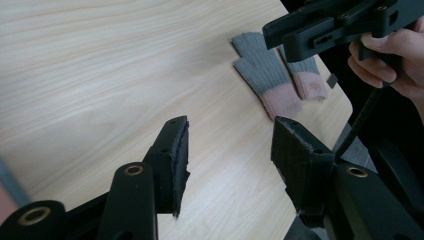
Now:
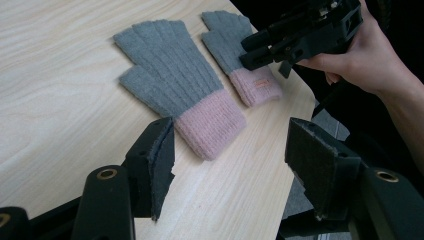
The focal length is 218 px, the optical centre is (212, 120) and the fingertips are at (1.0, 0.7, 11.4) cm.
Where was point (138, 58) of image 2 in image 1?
[243, 53]
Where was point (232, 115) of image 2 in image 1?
[294, 100]
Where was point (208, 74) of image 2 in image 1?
[281, 71]
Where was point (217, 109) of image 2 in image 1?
[286, 94]
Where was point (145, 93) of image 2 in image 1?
[247, 74]
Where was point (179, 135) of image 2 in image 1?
[261, 104]
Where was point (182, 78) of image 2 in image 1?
[267, 70]
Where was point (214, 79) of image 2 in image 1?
[285, 75]
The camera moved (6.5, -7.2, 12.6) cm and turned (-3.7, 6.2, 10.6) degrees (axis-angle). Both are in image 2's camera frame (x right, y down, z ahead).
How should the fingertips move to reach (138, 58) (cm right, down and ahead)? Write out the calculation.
Match in image 1: (243, 53)
Lens distortion: small
Without the rotation = (243, 53) rotated by (3.7, -6.2, -10.6) degrees = (205, 35)
Shift in x = 205 − 138 = 67 px
Pixels from centre = 205 − 212 = -7 px
Depth = (focal length × move right − pixels from centre × move ahead) / shift = (218 × 6.5 − (-7) × 12.6) / 67 = (1417 − (-88.2)) / 67 = 1505.2 / 67 = 22.5 cm
Right of the camera = (x − centre x) × depth / focal length = (138 − 212) × 22.5 / 218 = -7.6 cm
Down from the camera = (y − centre y) × depth / focal length = (58 − 120) × 22.5 / 218 = -6.4 cm
Offset = (right, down, depth) − fingertips = (-7.6, -6.4, 22.5) − (1.0, 0.7, 11.4) = (-8.6, -7.1, 11.1) cm
Between the fingers? no
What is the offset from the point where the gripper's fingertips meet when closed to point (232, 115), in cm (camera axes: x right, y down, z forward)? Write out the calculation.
Match in image 1: (294, 100)
Lens distortion: small
Without the rotation = (294, 100) rotated by (3.7, -6.2, -10.6) degrees = (263, 74)
Shift in y = 74 − 115 = -41 px
Pixels from centre = 74 − 120 = -46 px
Depth = (focal length × move down − pixels from centre × move ahead) / shift = (218 × (-7.2) − (-46) × 12.6) / (-41) = (-1569.6 − (-579.6)) / (-41) = -990 / (-41) = 24.1 cm
Right of the camera = (x − centre x) × depth / focal length = (232 − 212) × 24.1 / 218 = 2.2 cm
Down from the camera = (y − centre y) × depth / focal length = (115 − 120) × 24.1 / 218 = -0.6 cm
Offset = (right, down, depth) − fingertips = (2.2, -0.6, 24.1) − (1.0, 0.7, 11.4) = (1.2, -1.3, 12.7) cm
Between the fingers? no
